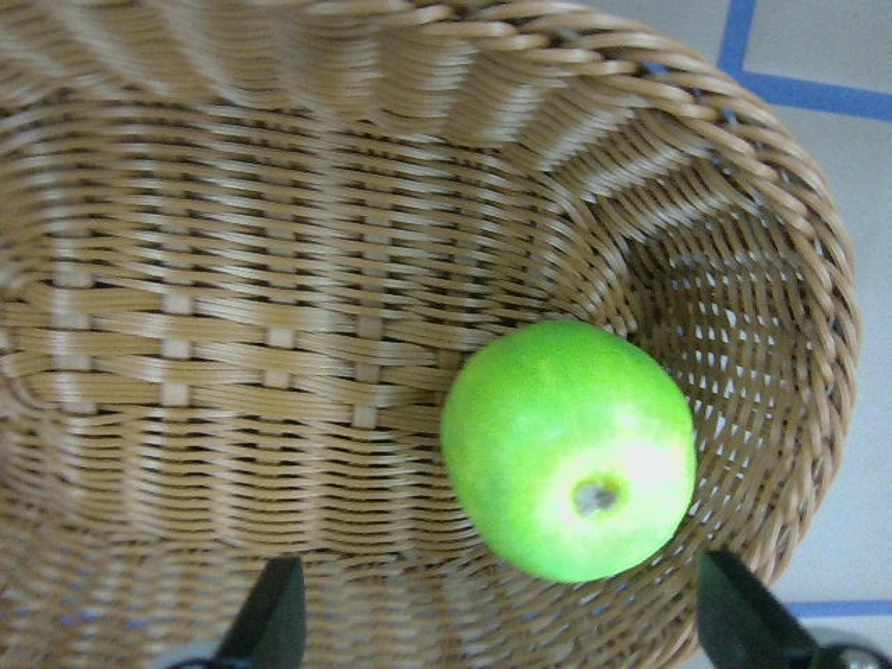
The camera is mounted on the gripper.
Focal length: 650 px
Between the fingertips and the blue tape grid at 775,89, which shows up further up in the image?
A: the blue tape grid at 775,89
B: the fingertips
A

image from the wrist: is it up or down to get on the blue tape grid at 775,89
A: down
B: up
B

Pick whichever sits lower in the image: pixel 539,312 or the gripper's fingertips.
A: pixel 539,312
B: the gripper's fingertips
B

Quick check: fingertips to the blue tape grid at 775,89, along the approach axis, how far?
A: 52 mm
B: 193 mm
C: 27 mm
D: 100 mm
D

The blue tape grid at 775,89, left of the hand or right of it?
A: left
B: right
B

